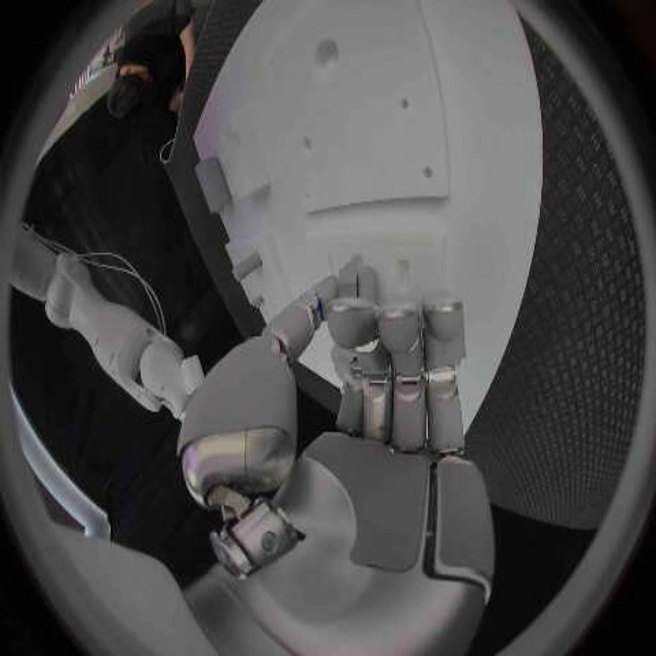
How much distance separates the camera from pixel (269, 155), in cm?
Approx. 13.9cm.
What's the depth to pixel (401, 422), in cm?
Approx. 7.9cm.
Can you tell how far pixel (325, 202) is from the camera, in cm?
Approx. 12.8cm.
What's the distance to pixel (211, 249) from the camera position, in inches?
Approx. 14.9in.
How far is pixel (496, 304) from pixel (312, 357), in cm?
Approx. 26.3cm.
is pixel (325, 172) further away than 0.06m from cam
Yes.
